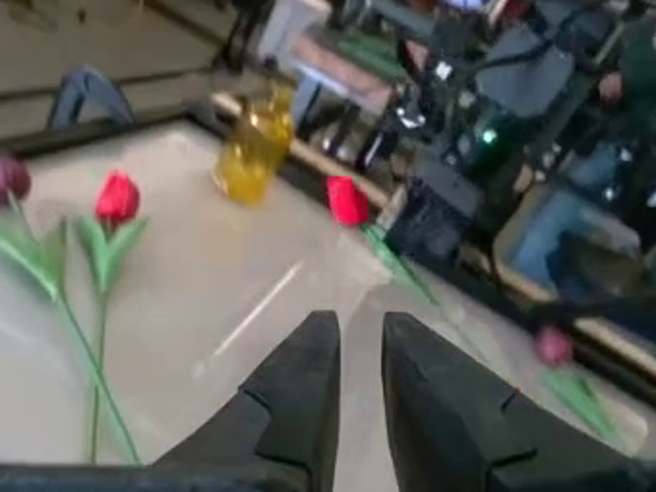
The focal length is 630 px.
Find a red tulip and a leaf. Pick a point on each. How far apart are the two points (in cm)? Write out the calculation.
Red tulip: at (351, 212), depth ≈ 77.3 cm
Leaf: at (37, 256), depth ≈ 43.3 cm
Difference in the image plane ≈ 24.3 cm
Depth difference = 77.3 - 43.3 = 34.0 cm
Distance = √(difference in the image plane² + depth difference²) = √(24.3² + 34.0²) = 41.8 cm
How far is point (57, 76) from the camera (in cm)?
298.6
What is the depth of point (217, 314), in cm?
49.8
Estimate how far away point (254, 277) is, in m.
0.568
